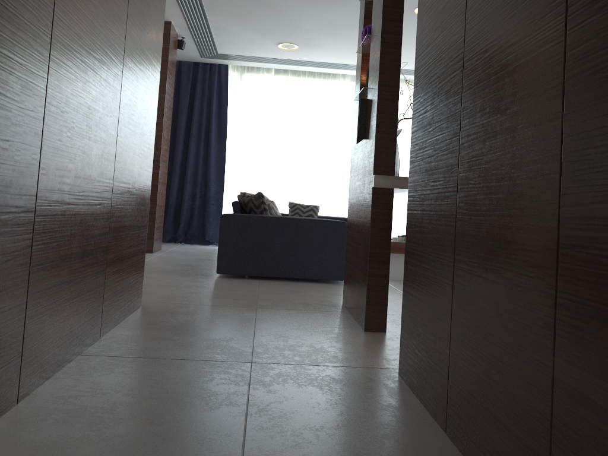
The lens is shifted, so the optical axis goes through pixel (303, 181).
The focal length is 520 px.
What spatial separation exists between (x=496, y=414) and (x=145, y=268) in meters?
3.68

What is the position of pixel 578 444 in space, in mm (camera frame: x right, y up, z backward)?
(431, -413, -822)

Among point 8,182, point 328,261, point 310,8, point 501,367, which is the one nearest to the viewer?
point 501,367

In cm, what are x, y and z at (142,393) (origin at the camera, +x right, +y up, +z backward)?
(-47, -62, -153)

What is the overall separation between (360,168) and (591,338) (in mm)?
2173

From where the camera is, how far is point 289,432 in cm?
133

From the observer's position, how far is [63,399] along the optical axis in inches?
57.3

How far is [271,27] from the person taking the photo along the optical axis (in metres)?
5.79

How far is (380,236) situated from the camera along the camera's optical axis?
2564mm

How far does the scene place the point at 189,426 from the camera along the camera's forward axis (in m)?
1.33

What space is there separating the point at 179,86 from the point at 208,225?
201 cm

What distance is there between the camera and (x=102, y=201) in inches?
79.0

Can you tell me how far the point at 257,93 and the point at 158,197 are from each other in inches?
95.9

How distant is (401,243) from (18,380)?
3579mm

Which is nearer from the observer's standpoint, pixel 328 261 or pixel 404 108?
pixel 328 261

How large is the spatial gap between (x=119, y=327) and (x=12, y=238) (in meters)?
1.12

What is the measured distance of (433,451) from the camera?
1277 millimetres

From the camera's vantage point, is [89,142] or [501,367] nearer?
[501,367]

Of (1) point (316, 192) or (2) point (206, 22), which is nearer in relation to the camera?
(2) point (206, 22)

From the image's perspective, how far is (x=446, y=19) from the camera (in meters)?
1.61

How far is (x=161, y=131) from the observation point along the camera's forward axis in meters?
5.72

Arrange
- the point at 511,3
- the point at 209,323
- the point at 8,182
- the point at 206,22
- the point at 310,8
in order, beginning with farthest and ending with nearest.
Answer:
the point at 206,22 → the point at 310,8 → the point at 209,323 → the point at 8,182 → the point at 511,3

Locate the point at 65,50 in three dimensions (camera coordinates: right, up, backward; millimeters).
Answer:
(-708, 388, -1555)
